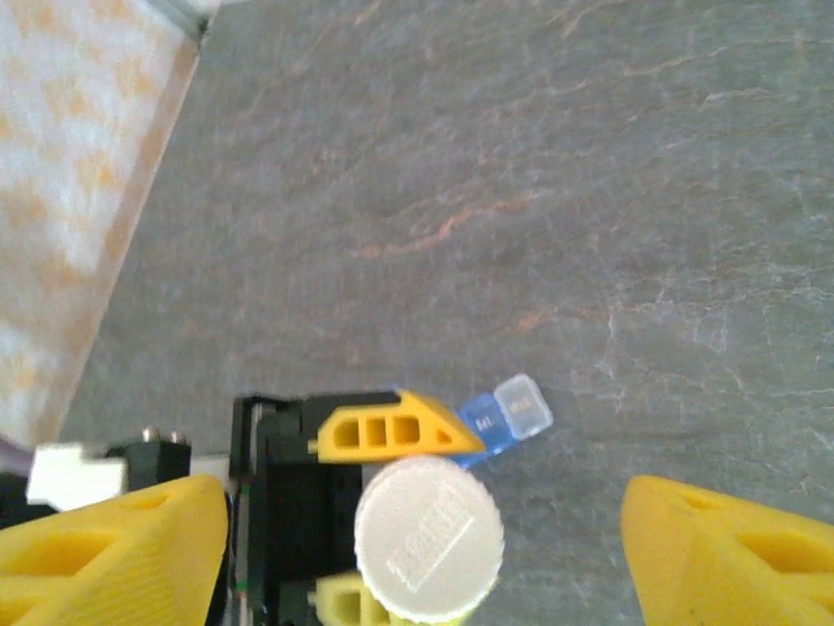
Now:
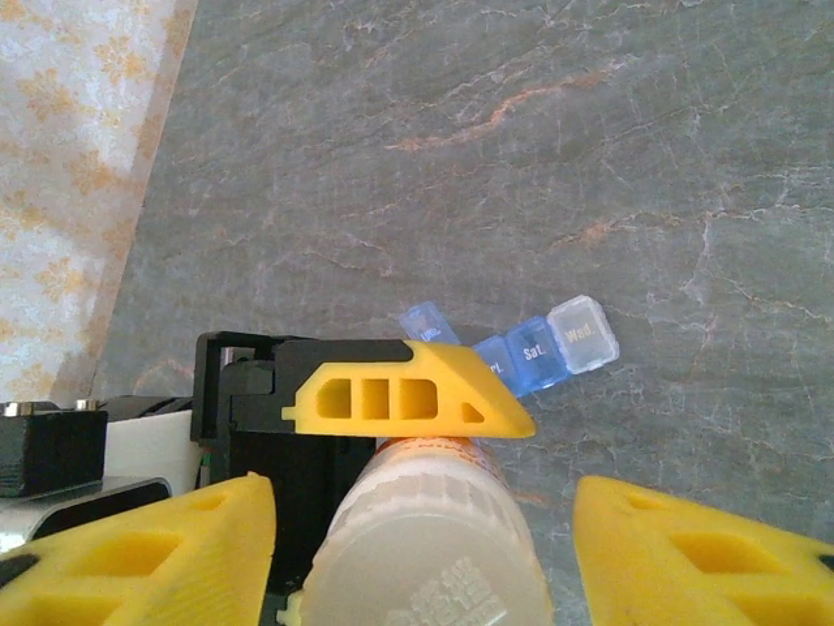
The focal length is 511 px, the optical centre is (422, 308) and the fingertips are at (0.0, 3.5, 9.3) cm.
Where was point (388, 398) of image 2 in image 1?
[385, 431]
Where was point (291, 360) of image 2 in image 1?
[313, 407]
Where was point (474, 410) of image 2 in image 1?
[445, 434]
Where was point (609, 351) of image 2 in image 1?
[544, 419]
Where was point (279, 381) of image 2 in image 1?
[305, 423]
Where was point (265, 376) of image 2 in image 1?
[294, 421]
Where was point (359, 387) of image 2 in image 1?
[364, 424]
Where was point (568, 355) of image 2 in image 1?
[513, 424]
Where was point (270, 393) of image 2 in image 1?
[298, 433]
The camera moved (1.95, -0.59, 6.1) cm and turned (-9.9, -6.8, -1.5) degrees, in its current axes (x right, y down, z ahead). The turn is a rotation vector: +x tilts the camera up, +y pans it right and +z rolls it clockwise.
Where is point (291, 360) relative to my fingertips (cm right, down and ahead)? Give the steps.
Same point in image 1: (313, 407)
Lens distortion: small
Corrected for the turn = (313, 407) rotated by (9.9, 6.8, 1.5) degrees = (375, 314)
Disparity in x = 375 - 291 = 84 px
Pixels from centre = 375 - 422 = -47 px
Depth = (focal length × move right - pixels from centre × move ahead) / disparity = (511 × 1.95 - (-47) × 6.1) / 84 = (996.45 - (-286.7)) / 84 = 1283.15 / 84 = 15.3 cm
Right of the camera = (x - centre x) × depth / focal length = (291 - 422) × 15.3 / 511 = -3.9 cm
Down from the camera = (y - centre y) × depth / focal length = (360 - 308) × 15.3 / 511 = 1.6 cm
Offset = (right, down, depth) - fingertips = (-3.9, 1.6, 15.3) - (0.0, 3.5, 9.3) = (-3.9, -1.9, 6.0) cm
Between the fingers? no
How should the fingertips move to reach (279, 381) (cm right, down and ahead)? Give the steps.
Same point in image 1: (305, 423)
Lens distortion: small
Corrected for the turn = (305, 423) rotated by (9.9, 6.8, 1.5) degrees = (368, 329)
Disparity in x = 368 - 279 = 89 px
Pixels from centre = 368 - 422 = -54 px
Depth = (focal length × move right - pixels from centre × move ahead) / disparity = (511 × 1.95 - (-54) × 6.1) / 89 = (996.45 - (-329.4)) / 89 = 1325.85 / 89 = 14.9 cm
Right of the camera = (x - centre x) × depth / focal length = (279 - 422) × 14.9 / 511 = -4.2 cm
Down from the camera = (y - centre y) × depth / focal length = (381 - 308) × 14.9 / 511 = 2.1 cm
Offset = (right, down, depth) - fingertips = (-4.2, 2.1, 14.9) - (0.0, 3.5, 9.3) = (-4.2, -1.4, 5.6) cm
Between the fingers? no
